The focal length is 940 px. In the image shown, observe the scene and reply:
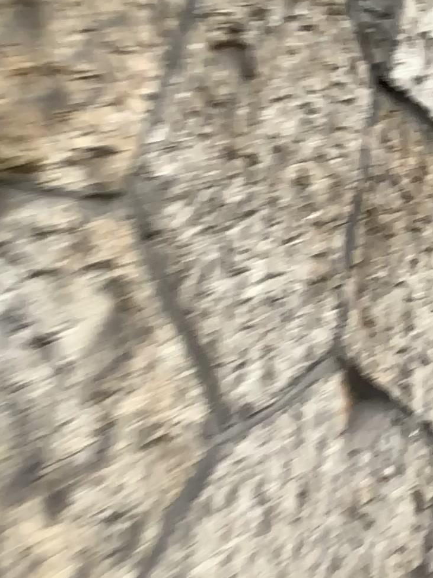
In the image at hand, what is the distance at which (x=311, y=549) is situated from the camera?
1090mm

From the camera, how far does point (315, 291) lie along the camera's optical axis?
100 centimetres

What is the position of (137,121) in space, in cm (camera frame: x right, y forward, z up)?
(-6, 75, 13)

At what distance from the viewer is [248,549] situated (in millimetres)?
991

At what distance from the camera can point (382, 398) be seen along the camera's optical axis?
1.16m

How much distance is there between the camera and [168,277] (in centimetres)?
82

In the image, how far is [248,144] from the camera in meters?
0.87

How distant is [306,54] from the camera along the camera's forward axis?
35.7 inches

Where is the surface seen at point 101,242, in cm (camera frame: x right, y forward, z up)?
(-9, 75, 4)

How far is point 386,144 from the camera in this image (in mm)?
1056

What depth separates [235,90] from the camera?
838mm

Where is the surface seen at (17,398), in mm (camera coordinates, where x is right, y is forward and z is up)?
(-148, 722, -81)
